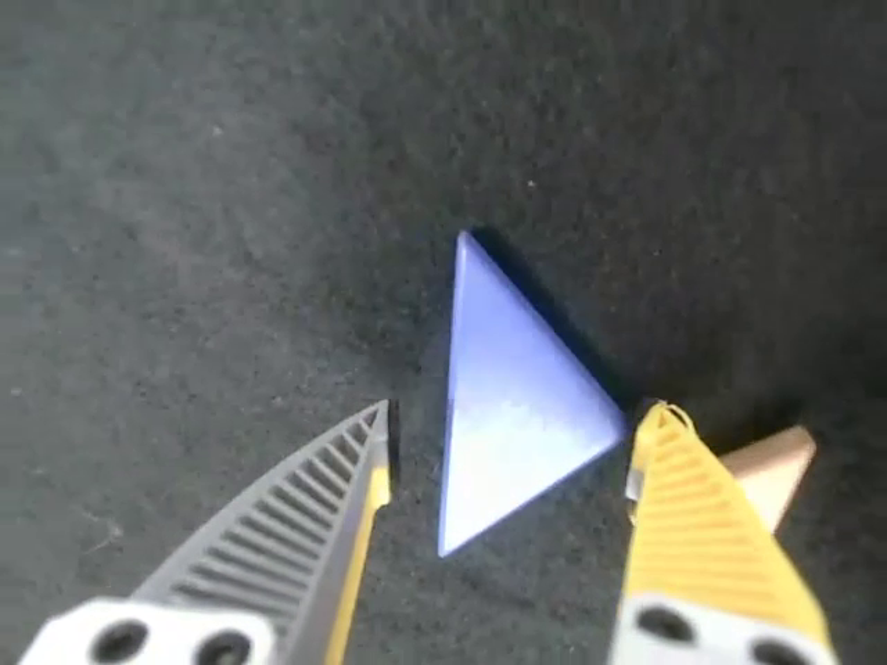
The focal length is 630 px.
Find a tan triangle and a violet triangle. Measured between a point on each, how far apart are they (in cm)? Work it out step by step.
Tan triangle: at (776, 464), depth ≈ 11.2 cm
Violet triangle: at (516, 395), depth ≈ 11.4 cm
Gap across the image ≈ 4.7 cm
Depth gap = 11.4 - 11.2 = 0.2 cm
Total distance = sqrt(gap across the image^2 + depth gap^2) = sqrt(4.7^2 + 0.2^2) = 4.7 cm
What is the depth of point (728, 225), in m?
0.10
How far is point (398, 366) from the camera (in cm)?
12.1
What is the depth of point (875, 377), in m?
0.11
